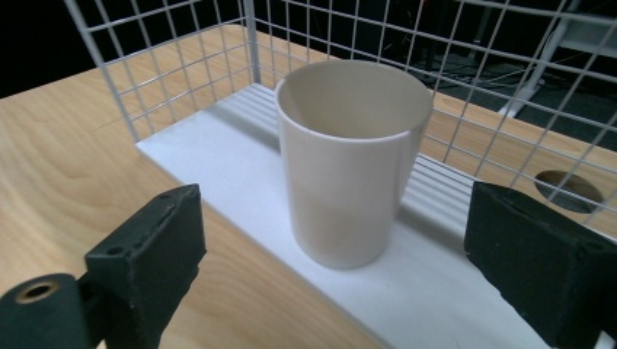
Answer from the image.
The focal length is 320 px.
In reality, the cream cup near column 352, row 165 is sixty-two millimetres wide.
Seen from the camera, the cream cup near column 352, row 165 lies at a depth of one hundred twenty-seven millimetres.
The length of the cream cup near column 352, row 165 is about one hundred thirteen millimetres.
